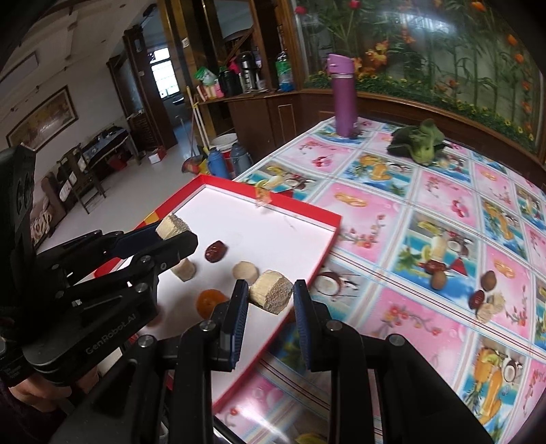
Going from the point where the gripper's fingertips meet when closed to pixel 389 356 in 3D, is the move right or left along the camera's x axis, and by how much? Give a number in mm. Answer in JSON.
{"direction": "right", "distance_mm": 41}

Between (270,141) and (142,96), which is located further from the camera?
(142,96)

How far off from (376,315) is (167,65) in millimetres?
5806

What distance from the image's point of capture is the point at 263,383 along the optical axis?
0.148 m

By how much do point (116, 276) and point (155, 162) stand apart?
3298 millimetres

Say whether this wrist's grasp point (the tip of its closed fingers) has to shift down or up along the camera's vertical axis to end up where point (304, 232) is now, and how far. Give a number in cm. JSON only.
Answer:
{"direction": "up", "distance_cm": 3.4}

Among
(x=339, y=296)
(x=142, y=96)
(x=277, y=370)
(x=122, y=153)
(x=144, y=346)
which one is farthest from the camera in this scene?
(x=122, y=153)

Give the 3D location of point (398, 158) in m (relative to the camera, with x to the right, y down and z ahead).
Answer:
(0.268, -0.151, 0.365)

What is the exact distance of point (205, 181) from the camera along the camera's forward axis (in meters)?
0.356

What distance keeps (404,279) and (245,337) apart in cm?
17.8

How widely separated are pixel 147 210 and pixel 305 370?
6.769 ft

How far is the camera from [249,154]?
1.712m

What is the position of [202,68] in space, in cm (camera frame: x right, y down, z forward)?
(-59.7, -141.5, 136.0)

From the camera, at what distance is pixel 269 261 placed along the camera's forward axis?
23.9cm

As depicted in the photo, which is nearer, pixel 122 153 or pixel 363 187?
pixel 363 187

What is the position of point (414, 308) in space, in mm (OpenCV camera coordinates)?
(149, 80, 169)

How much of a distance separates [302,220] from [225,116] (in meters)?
2.022

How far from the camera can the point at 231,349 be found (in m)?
0.068

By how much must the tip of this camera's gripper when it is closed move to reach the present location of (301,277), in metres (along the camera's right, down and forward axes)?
(0.032, 0.013, 0.090)

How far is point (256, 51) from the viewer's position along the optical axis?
127.5 cm

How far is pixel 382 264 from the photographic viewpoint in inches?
8.49

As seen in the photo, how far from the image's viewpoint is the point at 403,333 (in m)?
0.155

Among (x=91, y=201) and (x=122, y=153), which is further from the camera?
(x=122, y=153)

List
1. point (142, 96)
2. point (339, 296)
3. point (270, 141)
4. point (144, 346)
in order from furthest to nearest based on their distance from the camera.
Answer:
point (142, 96) > point (270, 141) > point (339, 296) > point (144, 346)

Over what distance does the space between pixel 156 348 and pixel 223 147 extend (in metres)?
1.814

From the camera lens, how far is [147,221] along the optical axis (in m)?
0.287

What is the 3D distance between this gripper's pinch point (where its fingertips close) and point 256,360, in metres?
0.076
